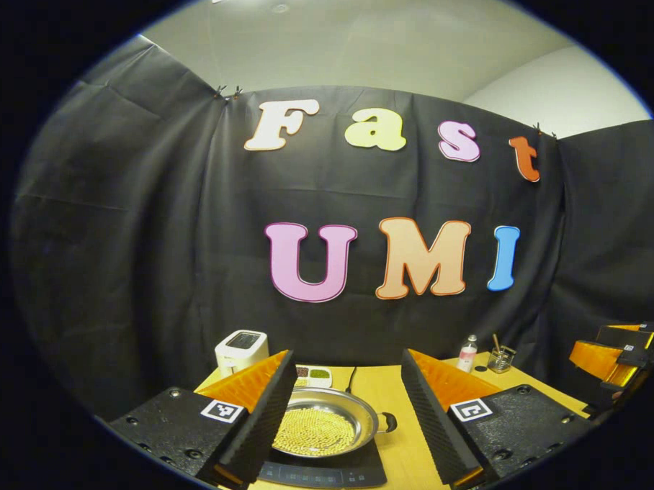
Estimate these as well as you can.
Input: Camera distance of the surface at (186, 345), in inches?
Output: Approximately 26.9 in.
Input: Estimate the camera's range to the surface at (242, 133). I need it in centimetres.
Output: Approximately 82.9 cm.
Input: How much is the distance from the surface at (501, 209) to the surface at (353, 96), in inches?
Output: Approximately 33.4 in.
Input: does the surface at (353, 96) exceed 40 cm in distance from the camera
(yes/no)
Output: Yes.
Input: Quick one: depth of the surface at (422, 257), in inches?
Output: Approximately 29.2 in.
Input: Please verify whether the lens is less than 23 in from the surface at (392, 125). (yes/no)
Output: No.
